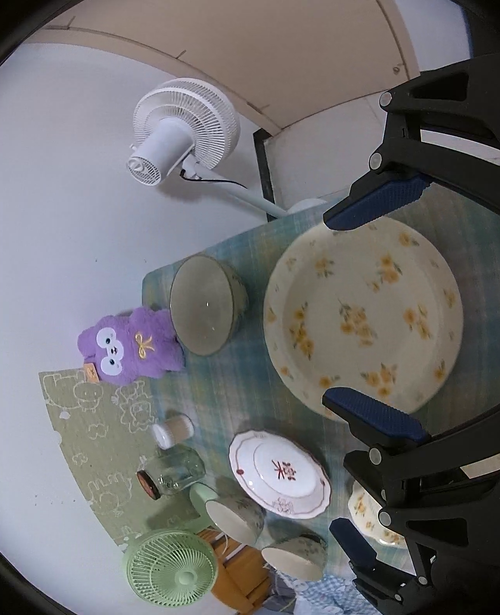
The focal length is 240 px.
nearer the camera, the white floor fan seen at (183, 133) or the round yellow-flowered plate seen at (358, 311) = the round yellow-flowered plate
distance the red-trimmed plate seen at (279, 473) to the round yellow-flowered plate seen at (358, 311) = 26.8 centimetres
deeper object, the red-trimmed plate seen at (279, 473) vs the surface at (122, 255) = the surface at (122, 255)
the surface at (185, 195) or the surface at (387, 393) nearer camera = the surface at (387, 393)
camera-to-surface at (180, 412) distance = 46.6 centimetres
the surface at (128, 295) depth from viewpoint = 51.2 centimetres
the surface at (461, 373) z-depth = 15.9 centimetres
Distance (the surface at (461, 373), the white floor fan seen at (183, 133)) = 63.2 centimetres
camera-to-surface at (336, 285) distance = 24.0 centimetres
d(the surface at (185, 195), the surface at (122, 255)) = 30.0 centimetres
